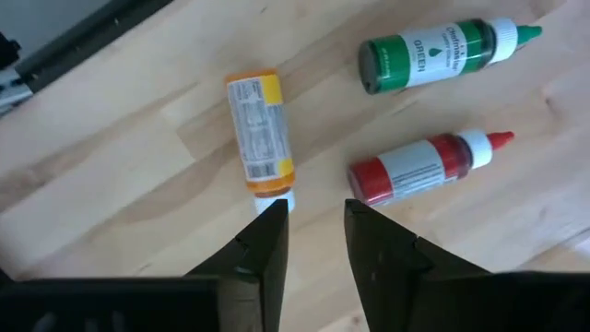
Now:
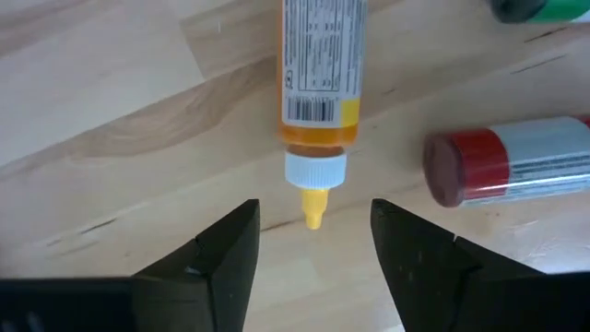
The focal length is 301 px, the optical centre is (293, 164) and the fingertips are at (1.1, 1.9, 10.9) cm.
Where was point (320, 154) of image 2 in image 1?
[275, 194]
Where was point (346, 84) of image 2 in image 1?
[277, 152]
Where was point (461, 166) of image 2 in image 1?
[361, 184]
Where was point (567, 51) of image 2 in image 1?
[417, 98]
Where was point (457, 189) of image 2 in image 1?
[364, 199]
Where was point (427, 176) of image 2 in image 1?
[353, 191]
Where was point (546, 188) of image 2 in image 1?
[417, 188]
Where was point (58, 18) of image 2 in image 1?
[99, 141]
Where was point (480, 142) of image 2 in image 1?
[371, 167]
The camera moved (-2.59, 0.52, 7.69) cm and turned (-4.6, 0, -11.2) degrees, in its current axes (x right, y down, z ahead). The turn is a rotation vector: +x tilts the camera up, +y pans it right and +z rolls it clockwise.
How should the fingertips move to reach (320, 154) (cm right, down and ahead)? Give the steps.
Same point in image 1: (275, 194)
Lens distortion: small
Without the rotation = (275, 194) rotated by (4.6, 0, 11.2) degrees = (272, 166)
Disparity in x = 272 - 320 = -48 px
Pixels from centre = 272 - 293 = -21 px
Depth = (focal length · move right - pixels from centre · move ahead) / disparity = (301 · (-2.59) - (-21) · 7.69) / (-48) = (-779.59 - (-161.49)) / (-48) = -618.1 / (-48) = 12.9 cm
Right of the camera = (x - centre x) · depth / focal length = (320 - 293) · 12.9 / 301 = 1.2 cm
Down from the camera = (y - centre y) · depth / focal length = (154 - 164) · 12.9 / 301 = -0.4 cm
From the fingertips = (right, down, depth) - fingertips = (1.2, -0.4, 12.9) - (1.1, 1.9, 10.9) = (0.1, -2.3, 2.0) cm
Between the fingers? no
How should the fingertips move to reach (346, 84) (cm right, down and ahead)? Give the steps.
Same point in image 1: (277, 152)
Lens distortion: small
Without the rotation = (277, 152) rotated by (4.6, 0, 11.2) degrees = (282, 125)
Disparity in x = 282 - 346 = -64 px
Pixels from centre = 282 - 293 = -11 px
Depth = (focal length · move right - pixels from centre · move ahead) / disparity = (301 · (-2.59) - (-11) · 7.69) / (-64) = (-779.59 - (-84.59)) / (-64) = -695 / (-64) = 10.9 cm
Right of the camera = (x - centre x) · depth / focal length = (346 - 293) · 10.9 / 301 = 1.9 cm
Down from the camera = (y - centre y) · depth / focal length = (84 - 164) · 10.9 / 301 = -2.9 cm
From the fingertips = (right, down, depth) - fingertips = (1.9, -2.9, 10.9) - (1.1, 1.9, 10.9) = (0.8, -4.8, 0.0) cm
Between the fingers? no
